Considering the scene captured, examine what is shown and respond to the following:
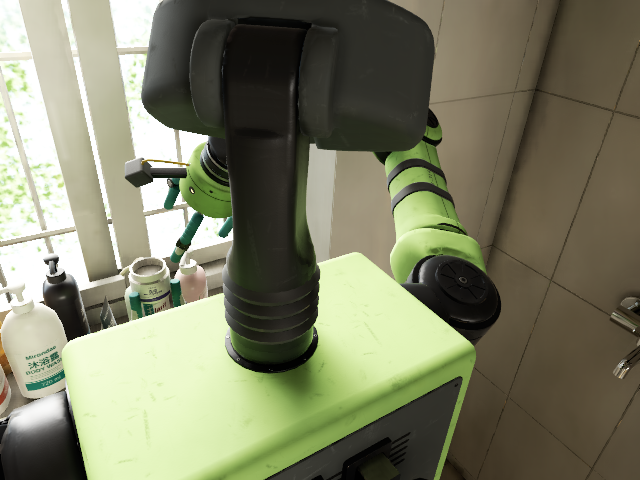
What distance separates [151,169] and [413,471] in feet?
1.353

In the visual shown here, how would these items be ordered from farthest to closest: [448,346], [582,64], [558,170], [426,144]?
[558,170], [582,64], [426,144], [448,346]

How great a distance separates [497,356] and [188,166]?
125.4 cm

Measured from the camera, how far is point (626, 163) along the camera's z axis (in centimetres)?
102.3

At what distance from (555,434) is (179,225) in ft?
7.209

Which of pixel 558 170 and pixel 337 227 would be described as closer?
pixel 337 227

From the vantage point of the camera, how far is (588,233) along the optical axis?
1.133 meters

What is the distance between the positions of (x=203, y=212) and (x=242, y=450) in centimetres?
34.7

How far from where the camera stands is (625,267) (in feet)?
3.537

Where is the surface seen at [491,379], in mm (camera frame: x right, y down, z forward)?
(554, 451, 1529)

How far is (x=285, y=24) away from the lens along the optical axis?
0.840 feet

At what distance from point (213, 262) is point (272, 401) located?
2.897 ft

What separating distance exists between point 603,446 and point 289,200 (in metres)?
1.357

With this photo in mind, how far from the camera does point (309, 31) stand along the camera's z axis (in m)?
0.235

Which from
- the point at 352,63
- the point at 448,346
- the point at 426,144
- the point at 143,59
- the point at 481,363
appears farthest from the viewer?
the point at 143,59

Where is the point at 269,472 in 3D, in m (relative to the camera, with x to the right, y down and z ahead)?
(-0.030, 0.137, 0.278)

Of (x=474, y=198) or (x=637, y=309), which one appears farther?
(x=474, y=198)

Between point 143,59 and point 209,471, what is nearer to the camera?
point 209,471

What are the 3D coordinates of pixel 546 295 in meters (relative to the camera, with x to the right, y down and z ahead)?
(0.611, 0.150, 1.275)

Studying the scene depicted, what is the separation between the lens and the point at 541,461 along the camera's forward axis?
4.697 feet

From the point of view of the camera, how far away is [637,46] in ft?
3.125

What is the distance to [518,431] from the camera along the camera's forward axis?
1482 mm

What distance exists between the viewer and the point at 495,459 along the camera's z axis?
1604mm
